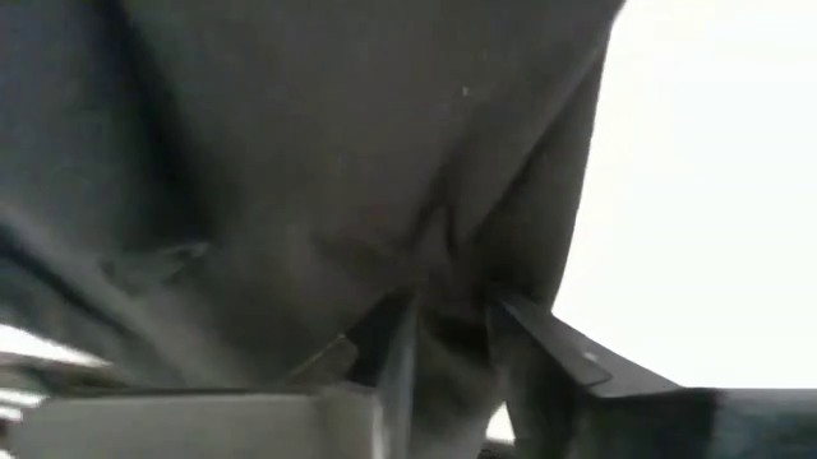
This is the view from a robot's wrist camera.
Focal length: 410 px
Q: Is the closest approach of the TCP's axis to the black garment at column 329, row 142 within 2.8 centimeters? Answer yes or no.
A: no
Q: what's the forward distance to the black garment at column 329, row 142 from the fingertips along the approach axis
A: around 0.6 centimeters
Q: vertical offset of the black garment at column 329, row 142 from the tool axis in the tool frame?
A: 4.2 centimeters up
